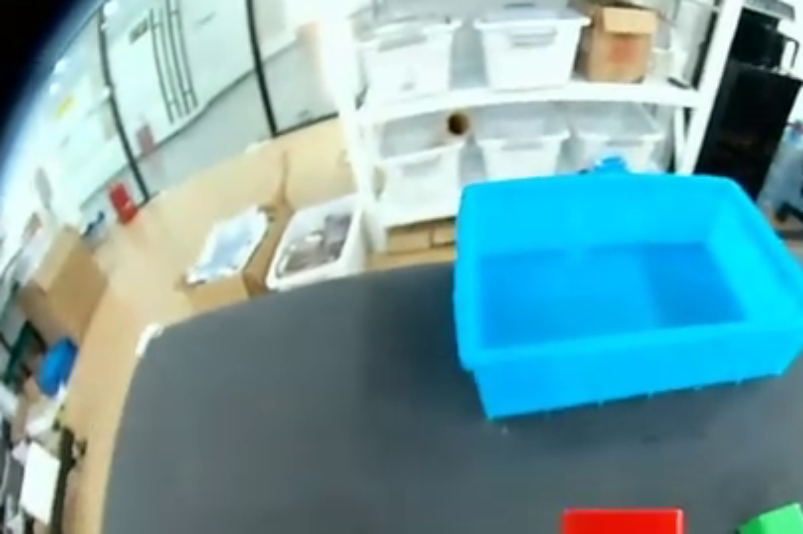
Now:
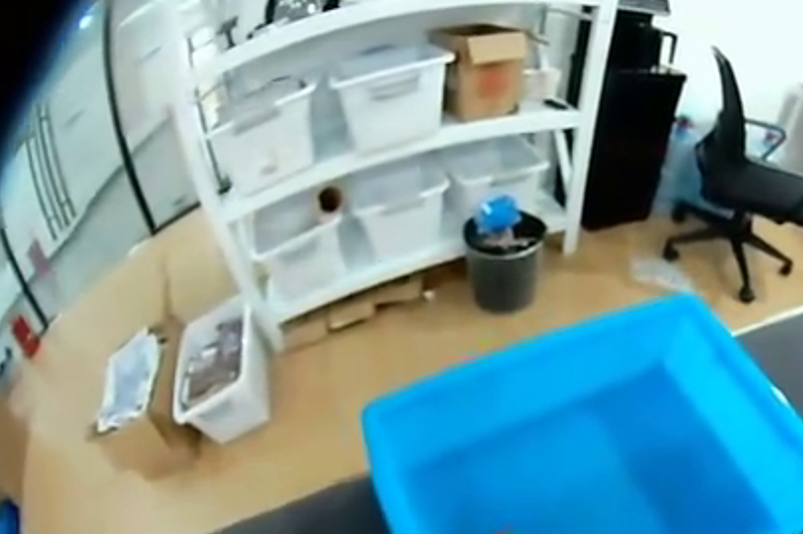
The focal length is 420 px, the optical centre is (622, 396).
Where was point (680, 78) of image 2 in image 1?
[798, 82]
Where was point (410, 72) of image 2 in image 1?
[548, 27]
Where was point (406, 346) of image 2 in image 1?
hidden
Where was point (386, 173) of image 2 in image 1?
[512, 116]
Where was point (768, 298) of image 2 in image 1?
out of view
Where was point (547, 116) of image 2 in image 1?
[669, 91]
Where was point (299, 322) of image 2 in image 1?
[404, 230]
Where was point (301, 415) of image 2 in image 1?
hidden
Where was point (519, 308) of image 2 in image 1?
hidden
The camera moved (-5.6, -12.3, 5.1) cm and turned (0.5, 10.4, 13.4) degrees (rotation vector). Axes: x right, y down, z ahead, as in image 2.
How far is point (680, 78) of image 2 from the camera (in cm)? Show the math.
Match in image 1: (798, 82)
Lens distortion: too large to triangulate
Estimated depth ~ 115.2 cm
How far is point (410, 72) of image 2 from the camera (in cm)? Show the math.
Match in image 1: (548, 27)
Lens distortion: too large to triangulate
Estimated depth ~ 65.6 cm
